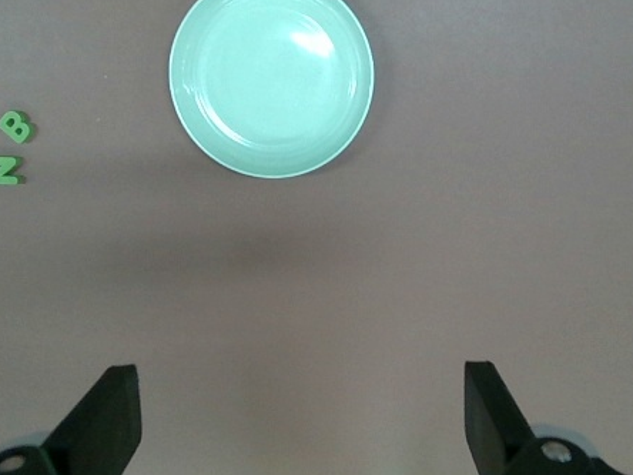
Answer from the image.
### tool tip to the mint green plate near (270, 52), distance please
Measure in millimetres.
429 millimetres

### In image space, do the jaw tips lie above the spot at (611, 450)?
yes

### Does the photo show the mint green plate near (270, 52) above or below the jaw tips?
above

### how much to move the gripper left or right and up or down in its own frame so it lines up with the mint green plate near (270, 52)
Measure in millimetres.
53 millimetres to the left and 133 millimetres up

